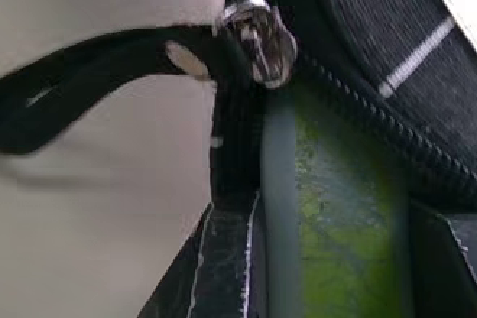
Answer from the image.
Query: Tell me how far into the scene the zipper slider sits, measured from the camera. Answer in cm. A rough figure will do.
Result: 8 cm or so.
